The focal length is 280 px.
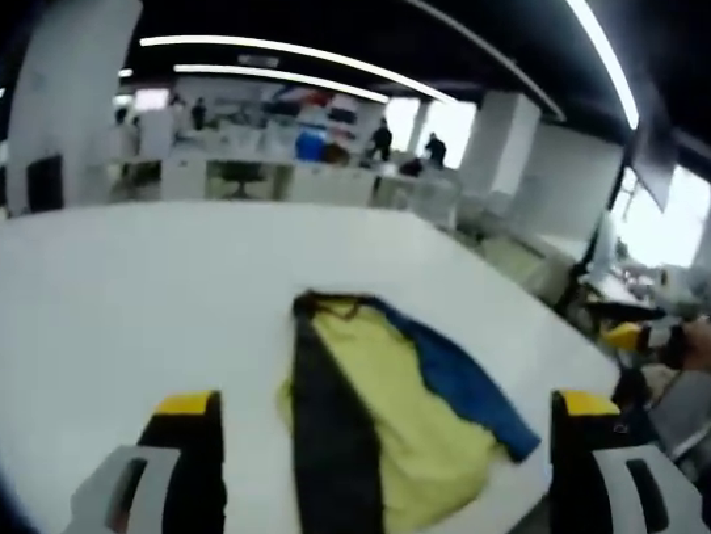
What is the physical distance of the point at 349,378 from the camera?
1.231 ft

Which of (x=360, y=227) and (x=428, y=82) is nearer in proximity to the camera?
(x=360, y=227)

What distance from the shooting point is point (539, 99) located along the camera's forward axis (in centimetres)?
325.7

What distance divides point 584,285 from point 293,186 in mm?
2255

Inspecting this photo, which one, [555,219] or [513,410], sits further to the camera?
[555,219]

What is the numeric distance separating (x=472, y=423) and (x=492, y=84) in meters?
5.671

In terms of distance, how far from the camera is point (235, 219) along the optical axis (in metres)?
0.848

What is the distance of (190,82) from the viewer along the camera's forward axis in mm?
5184

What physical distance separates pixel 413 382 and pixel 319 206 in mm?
891

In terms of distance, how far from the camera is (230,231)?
0.764 meters

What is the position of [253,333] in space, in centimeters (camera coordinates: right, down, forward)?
(-17.3, 11.0, 43.9)

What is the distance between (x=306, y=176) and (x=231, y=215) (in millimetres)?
1621

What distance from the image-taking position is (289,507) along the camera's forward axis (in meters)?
0.208

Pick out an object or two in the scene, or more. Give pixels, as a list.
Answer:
- broad white table (112, 298)

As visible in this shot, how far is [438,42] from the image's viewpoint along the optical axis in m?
3.210

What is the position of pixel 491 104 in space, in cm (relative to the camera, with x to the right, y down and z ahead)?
(219.3, -278.1, 370.5)

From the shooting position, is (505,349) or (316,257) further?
(316,257)

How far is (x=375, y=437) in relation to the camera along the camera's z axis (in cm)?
30.1
